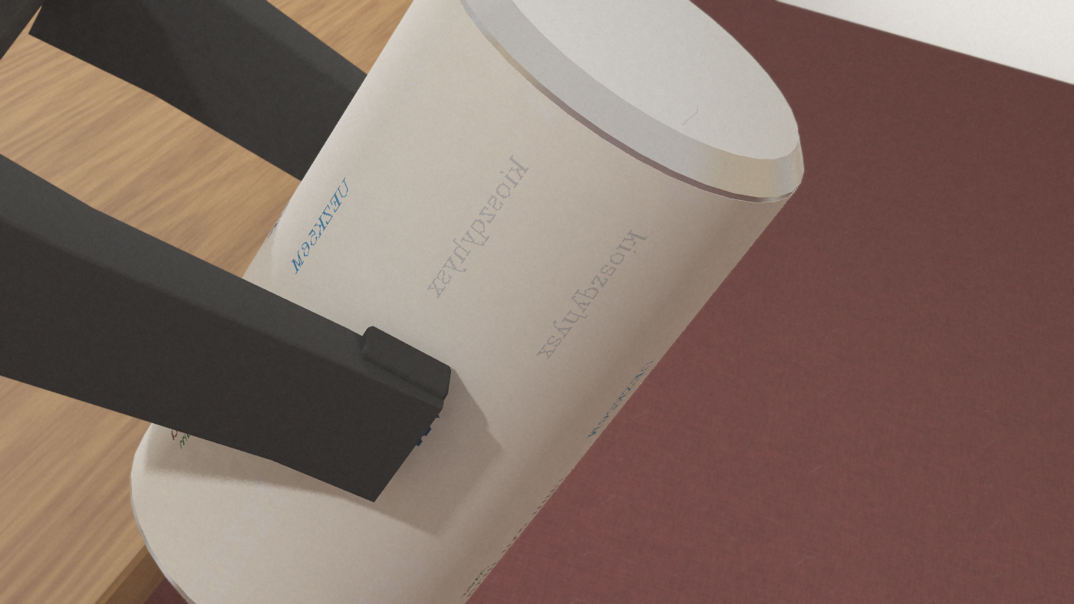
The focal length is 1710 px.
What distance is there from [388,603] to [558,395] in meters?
0.051

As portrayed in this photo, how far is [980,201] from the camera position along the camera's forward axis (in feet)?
11.211

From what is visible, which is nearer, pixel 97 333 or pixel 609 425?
pixel 97 333

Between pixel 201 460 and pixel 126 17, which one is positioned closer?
pixel 201 460

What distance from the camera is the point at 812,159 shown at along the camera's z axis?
341.4 centimetres

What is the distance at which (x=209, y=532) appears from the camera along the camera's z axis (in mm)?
285

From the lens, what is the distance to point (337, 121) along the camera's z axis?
0.315m

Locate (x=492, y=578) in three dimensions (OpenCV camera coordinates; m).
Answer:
(-0.047, 0.295, 1.822)

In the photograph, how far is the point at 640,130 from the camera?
0.240 meters

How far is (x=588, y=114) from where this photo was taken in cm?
23.8

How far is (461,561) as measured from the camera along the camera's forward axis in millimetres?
288

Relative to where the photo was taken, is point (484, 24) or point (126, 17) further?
point (126, 17)

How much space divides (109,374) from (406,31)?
68 mm

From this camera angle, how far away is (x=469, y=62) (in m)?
0.244

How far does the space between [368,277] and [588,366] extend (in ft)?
0.119

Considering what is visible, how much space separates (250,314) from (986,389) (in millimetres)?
2446

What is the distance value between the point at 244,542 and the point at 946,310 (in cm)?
265.5

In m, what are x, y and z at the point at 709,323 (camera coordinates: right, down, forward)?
(0.258, 0.033, 2.560)

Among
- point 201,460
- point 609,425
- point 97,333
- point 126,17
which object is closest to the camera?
point 97,333

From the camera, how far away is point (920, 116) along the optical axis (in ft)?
12.750

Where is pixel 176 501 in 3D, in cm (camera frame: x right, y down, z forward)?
(-6.1, 3.4, 28.9)

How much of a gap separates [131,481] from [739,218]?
0.401 ft

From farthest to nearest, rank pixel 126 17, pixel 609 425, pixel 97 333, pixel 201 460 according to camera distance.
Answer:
1. pixel 609 425
2. pixel 126 17
3. pixel 201 460
4. pixel 97 333
